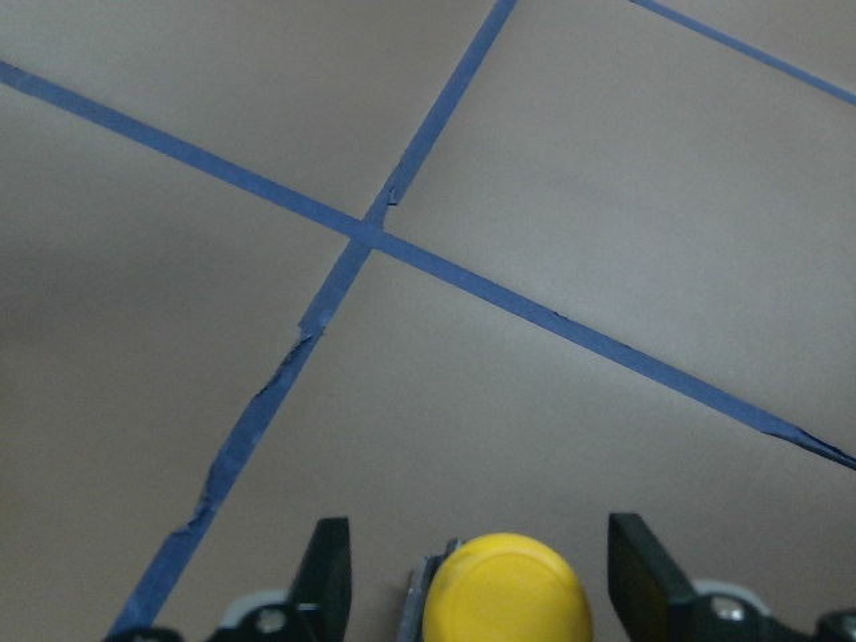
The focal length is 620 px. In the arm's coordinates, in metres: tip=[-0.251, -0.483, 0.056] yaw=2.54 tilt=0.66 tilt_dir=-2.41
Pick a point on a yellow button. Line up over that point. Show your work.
Yellow button: pixel (507, 589)
Going straight down, the gripper lands at: (476, 545)
Error right in the picture ≈ 0.001 m
Error up in the picture ≈ -0.014 m
Picture right, in the arm's axes = (cos(yaw), sin(yaw)) = (cos(2.54), sin(2.54)) = (-0.824, 0.566)
Picture up, in the arm's axes = (-sin(yaw), cos(yaw)) = (-0.566, -0.824)
Move = error right · picture right + error up · picture up = 0.001 · (-0.824, 0.566) + (-0.014) · (-0.566, -0.824) = (0.007, 0.012) m
Goal = tip + move = (-0.251, -0.483) + (0.007, 0.012) = (-0.244, -0.471) m
Distance to move = √(0.007² + 0.012²) = 0.014 m
Lined up to begin with (within 0.02 m)? 0.014 < 0.02, so yes
